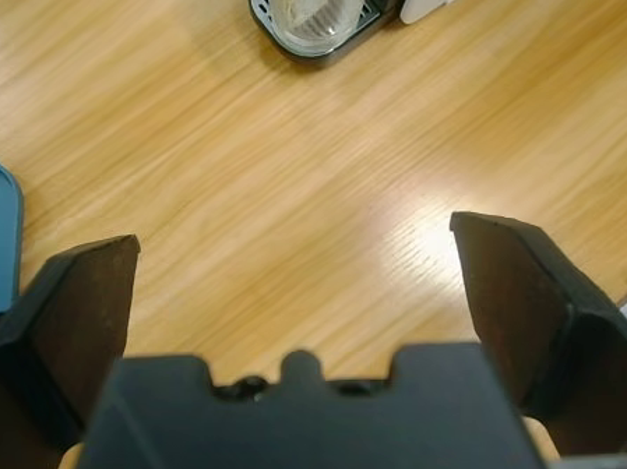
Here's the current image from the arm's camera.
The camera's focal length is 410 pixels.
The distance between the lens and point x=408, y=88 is 342 millimetres.
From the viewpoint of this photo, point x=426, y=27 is 352 millimetres away.
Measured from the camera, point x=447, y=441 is 47 millimetres away.
